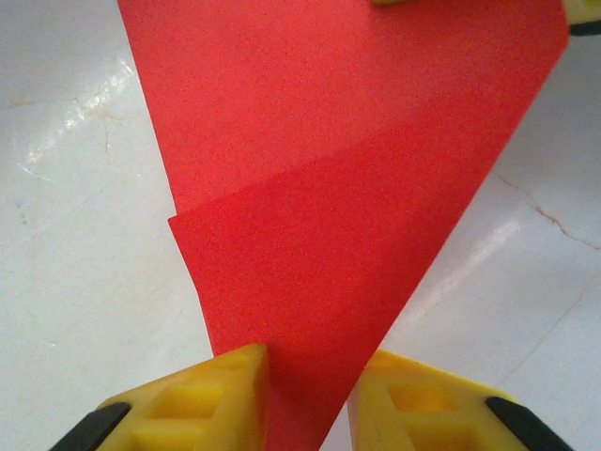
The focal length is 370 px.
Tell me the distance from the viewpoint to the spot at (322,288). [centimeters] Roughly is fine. 10 centimeters.
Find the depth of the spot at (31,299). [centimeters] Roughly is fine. 12 centimeters.
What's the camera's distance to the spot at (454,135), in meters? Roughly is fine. 0.10 meters.
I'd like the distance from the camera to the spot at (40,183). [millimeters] 112 millimeters.
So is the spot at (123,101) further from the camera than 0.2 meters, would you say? No.
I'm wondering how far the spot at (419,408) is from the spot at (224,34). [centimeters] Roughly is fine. 11 centimeters.
